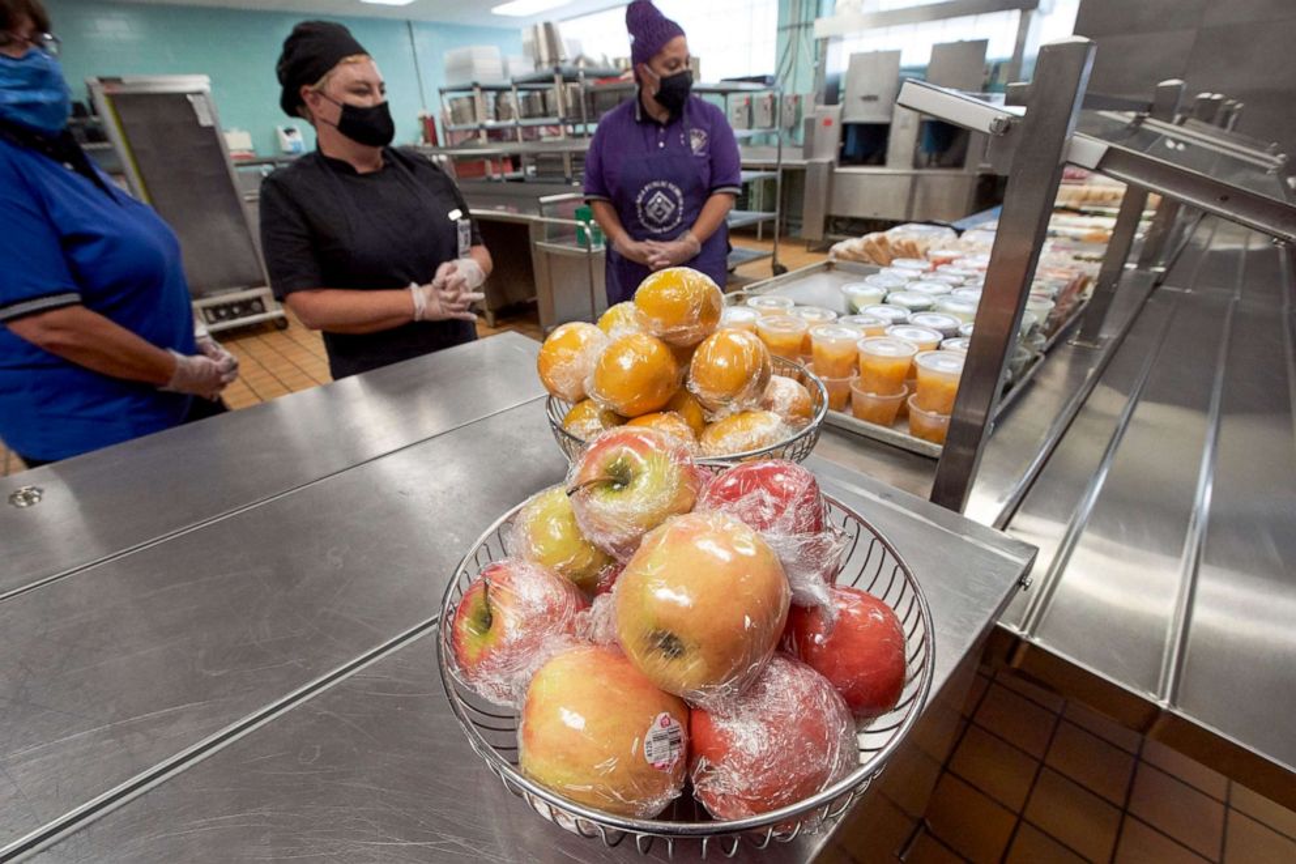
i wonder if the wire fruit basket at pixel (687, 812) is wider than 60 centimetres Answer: no
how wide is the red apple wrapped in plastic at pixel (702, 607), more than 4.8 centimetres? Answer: yes
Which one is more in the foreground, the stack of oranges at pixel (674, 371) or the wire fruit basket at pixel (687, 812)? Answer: wire fruit basket
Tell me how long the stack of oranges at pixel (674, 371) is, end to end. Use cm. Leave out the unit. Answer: 22.6
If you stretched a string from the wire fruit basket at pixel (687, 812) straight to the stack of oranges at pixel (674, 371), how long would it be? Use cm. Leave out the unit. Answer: 32.2
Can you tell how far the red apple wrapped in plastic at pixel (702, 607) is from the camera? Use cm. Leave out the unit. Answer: 32.9
